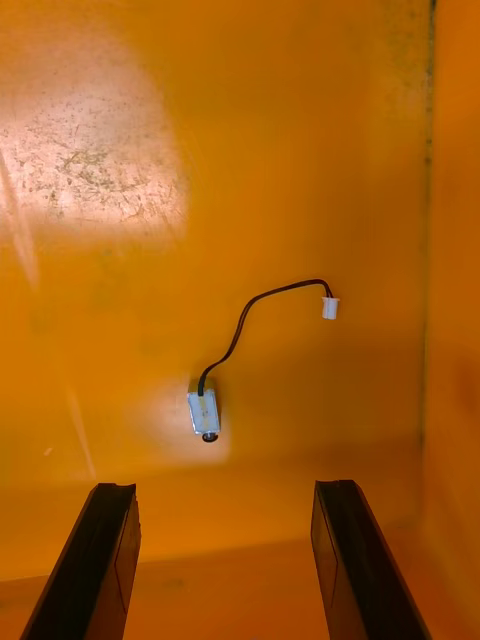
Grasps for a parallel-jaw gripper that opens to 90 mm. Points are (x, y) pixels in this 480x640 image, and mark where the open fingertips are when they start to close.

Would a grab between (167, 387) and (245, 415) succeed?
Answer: Yes

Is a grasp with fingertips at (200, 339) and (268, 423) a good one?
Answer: No

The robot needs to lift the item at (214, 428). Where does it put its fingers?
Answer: [[162, 400], [244, 399]]

